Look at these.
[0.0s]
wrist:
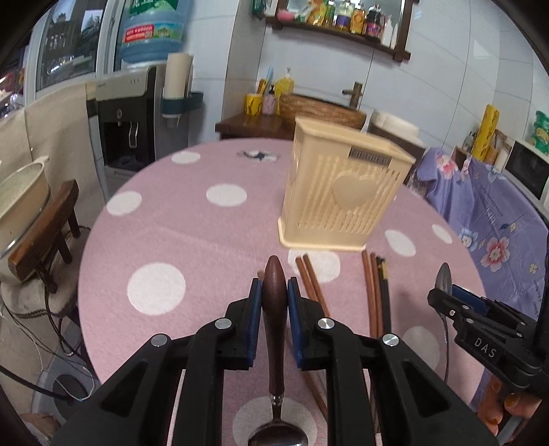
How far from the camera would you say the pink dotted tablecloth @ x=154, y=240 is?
24.5 centimetres
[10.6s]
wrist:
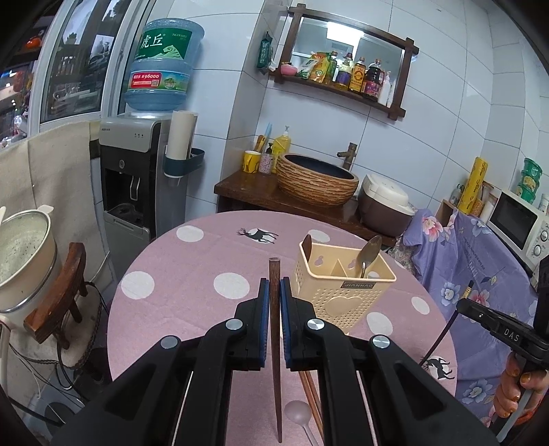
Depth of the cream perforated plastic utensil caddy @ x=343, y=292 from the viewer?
25.5 centimetres
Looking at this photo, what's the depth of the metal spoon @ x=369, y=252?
30.4 centimetres
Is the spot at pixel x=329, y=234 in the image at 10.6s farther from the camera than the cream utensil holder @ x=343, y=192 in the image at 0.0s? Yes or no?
Yes
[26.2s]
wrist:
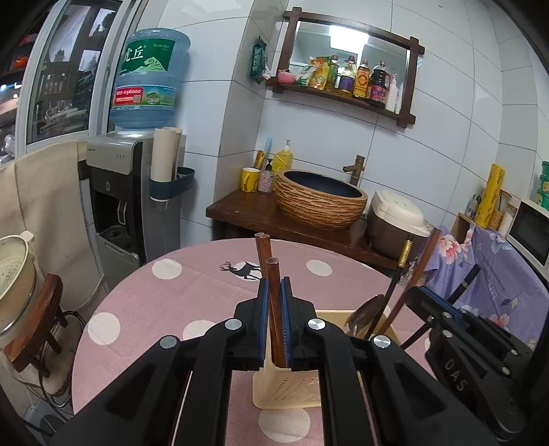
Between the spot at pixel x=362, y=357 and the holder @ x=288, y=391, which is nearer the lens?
The spot at pixel x=362, y=357
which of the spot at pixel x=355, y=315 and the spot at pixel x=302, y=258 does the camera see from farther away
The spot at pixel x=302, y=258
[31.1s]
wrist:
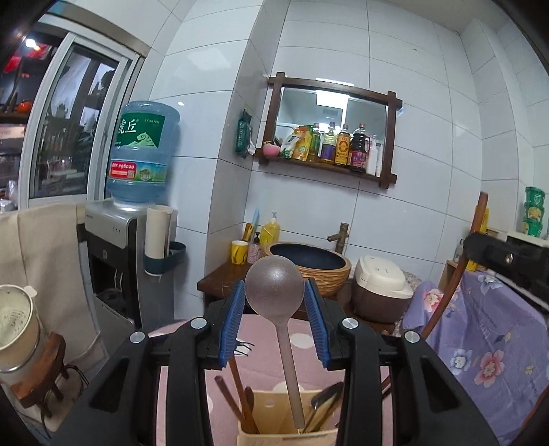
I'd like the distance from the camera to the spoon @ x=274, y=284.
11.7 centimetres
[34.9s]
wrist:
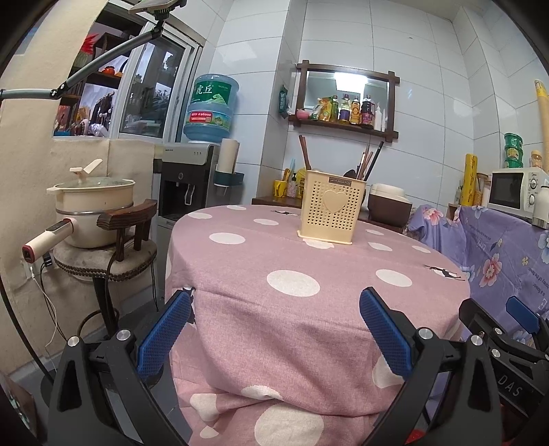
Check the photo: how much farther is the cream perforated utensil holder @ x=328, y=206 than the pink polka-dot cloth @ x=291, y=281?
18.7 centimetres
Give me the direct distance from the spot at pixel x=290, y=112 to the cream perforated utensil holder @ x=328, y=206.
97.7 centimetres
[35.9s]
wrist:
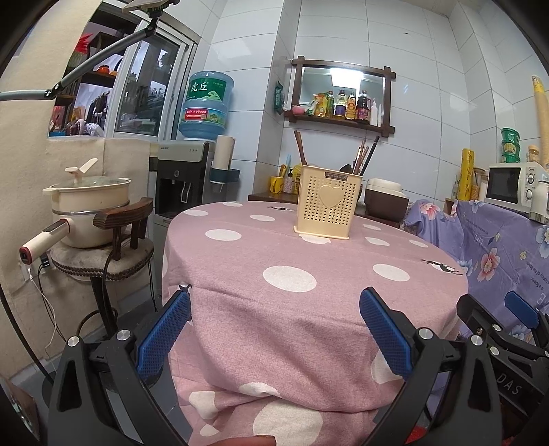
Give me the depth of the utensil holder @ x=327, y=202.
45.5 centimetres
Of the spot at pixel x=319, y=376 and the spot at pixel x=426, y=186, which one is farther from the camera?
The spot at pixel x=426, y=186
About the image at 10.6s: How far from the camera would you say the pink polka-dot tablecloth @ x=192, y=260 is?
41.9 centimetres
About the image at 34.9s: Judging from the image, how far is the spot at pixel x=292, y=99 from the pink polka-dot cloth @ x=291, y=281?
147.5 centimetres
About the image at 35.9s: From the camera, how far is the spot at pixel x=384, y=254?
40.6 centimetres
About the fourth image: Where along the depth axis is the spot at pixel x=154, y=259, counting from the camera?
61.9 centimetres
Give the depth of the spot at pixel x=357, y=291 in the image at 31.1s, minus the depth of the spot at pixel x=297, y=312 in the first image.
60.6 centimetres
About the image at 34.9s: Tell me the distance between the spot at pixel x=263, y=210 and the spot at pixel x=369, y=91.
123.6 centimetres
